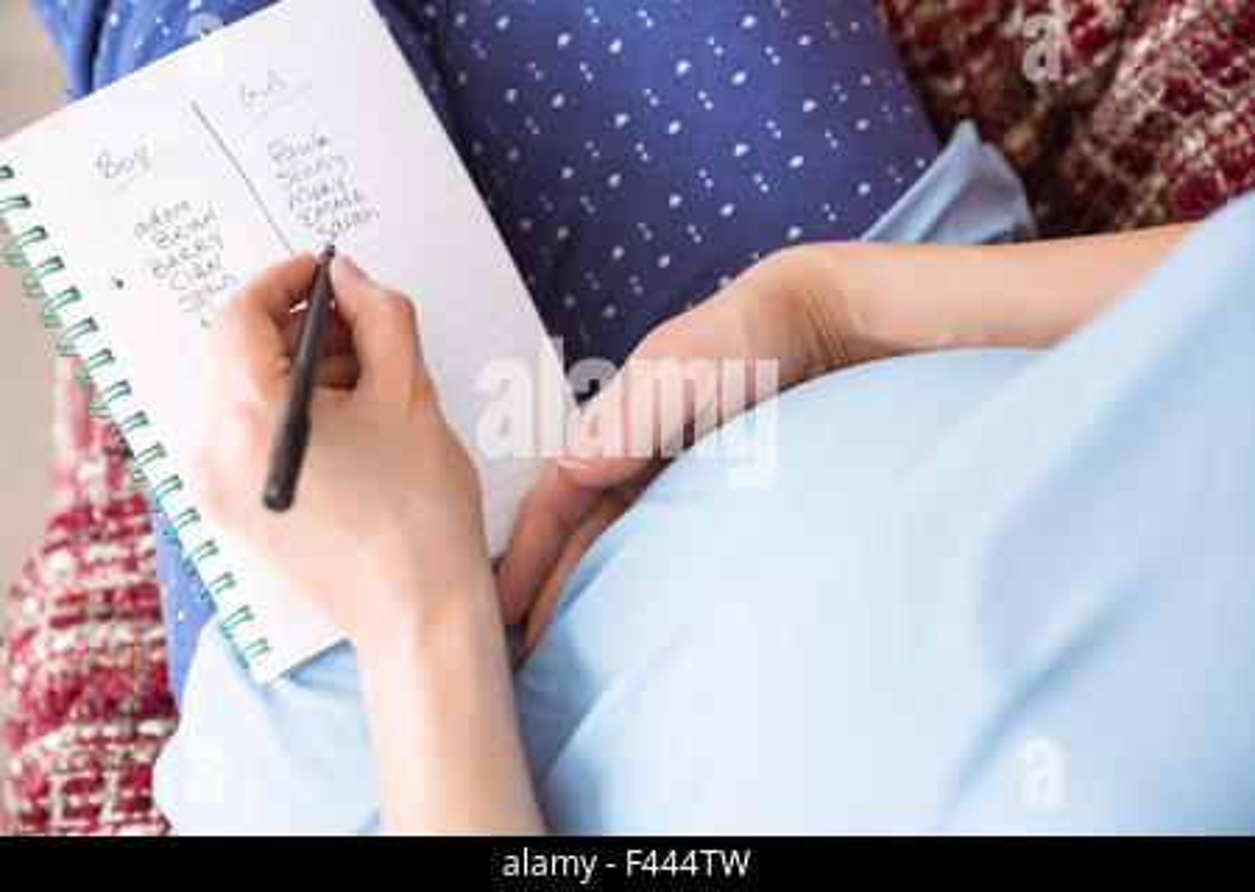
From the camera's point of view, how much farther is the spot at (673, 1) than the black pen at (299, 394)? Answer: Close to 10.6 inches.
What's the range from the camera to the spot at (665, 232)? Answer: Around 37.5 inches.
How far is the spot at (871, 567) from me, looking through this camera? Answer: Looks like 26.3 inches.
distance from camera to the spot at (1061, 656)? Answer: The depth is 26.0 inches.
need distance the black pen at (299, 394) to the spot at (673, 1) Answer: Around 16.5 inches, point to point.
